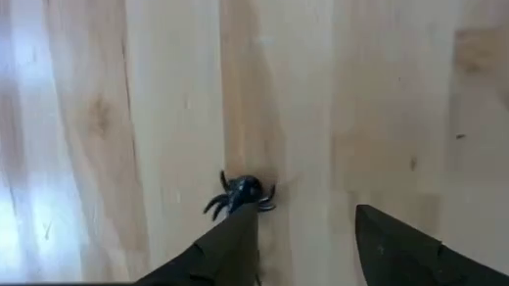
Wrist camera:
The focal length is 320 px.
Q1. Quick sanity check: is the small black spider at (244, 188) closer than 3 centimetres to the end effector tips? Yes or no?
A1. no

